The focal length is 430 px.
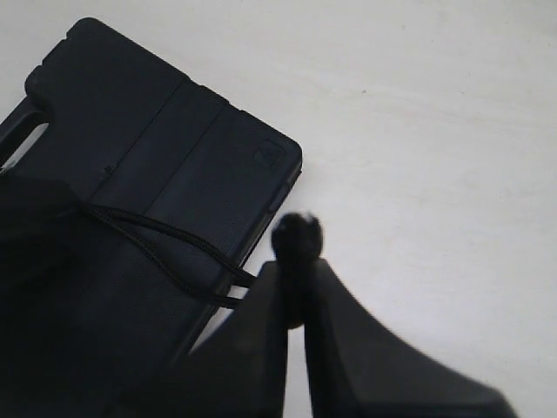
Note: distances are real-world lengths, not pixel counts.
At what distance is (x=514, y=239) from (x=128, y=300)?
1.087 ft

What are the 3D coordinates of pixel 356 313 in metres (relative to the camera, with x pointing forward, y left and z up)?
(0.085, -0.016, -0.024)

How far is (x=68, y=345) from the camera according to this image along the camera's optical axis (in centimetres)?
28.4

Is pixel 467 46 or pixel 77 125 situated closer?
pixel 77 125

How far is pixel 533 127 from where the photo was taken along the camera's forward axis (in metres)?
0.417

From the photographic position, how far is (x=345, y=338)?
7.5 centimetres

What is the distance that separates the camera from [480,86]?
1.387 feet

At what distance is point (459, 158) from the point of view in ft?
1.325

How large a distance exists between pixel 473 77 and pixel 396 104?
8.5cm

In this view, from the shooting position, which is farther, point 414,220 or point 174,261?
point 414,220

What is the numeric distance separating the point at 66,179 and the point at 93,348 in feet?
0.390

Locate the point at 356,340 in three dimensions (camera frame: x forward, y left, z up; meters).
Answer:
(0.075, -0.014, -0.026)

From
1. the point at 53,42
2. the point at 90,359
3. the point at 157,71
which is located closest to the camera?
the point at 90,359

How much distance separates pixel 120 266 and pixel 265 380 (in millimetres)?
263

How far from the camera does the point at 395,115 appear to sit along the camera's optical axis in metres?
0.409

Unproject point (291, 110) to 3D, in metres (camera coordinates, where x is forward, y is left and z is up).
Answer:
(0.403, -0.013, 0.077)

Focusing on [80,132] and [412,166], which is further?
[412,166]

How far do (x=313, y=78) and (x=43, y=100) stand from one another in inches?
9.11

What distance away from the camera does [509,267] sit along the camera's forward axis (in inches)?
15.11

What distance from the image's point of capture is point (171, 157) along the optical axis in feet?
1.052

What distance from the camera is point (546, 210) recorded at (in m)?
0.399

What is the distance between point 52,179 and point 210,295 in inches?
5.47

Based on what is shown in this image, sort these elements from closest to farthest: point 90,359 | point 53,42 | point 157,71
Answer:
1. point 90,359
2. point 157,71
3. point 53,42
